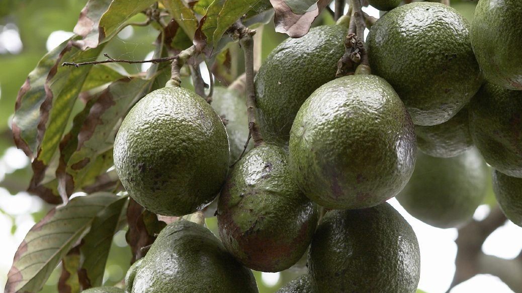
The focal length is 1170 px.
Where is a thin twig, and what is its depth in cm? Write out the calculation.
Position in the image: (251, 86)
Opposite edges: (248, 30), (254, 145)
Size in the image = √((254 - 248)² + (145 - 30)²) = 115 px
True size ≈ 7.8 cm
Distance = focal length × true size / size in the image = 1170 × 7.8 / 115 = 79.4 cm
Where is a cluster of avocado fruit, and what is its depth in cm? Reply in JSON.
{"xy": [343, 195], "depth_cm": 70.2}
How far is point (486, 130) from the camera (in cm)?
78.2
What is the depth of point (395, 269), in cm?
74.5
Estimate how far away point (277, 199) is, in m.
0.72
